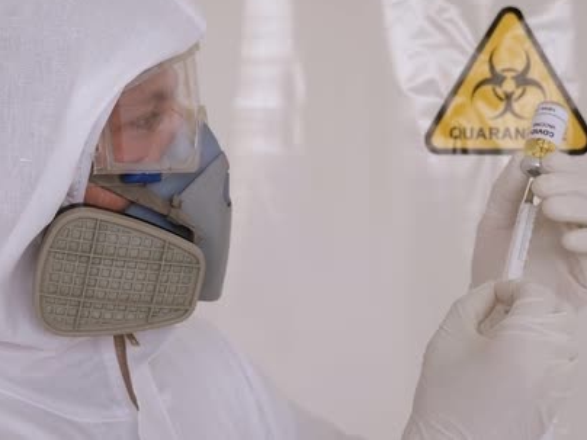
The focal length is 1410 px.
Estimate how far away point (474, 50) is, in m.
1.178
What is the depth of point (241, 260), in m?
1.156
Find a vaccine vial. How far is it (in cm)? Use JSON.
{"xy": [544, 135], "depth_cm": 77.4}
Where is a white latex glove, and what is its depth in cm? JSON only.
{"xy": [555, 234], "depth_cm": 89.1}
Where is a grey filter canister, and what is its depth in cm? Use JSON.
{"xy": [114, 275], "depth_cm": 77.7}
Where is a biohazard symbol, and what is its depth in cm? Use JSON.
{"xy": [503, 96], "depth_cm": 118.5}
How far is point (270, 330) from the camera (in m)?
1.162
